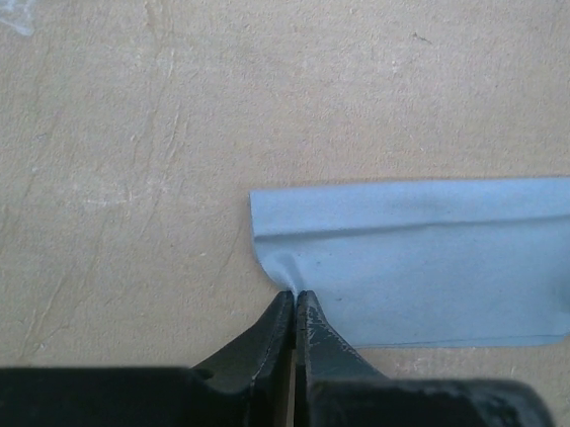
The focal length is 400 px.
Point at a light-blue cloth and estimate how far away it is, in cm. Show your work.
Location: (437, 263)
Edges: (420, 181), (424, 345)
Apparent size = √((424 - 420)² + (345 - 181)²) = 164 px
Actual size ≈ 6.6 cm
Distance = focal length × actual size / apparent size = 400 × 6.6 / 164 = 16.1 cm
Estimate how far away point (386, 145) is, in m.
0.156
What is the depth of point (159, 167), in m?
0.147
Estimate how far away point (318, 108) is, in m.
0.153
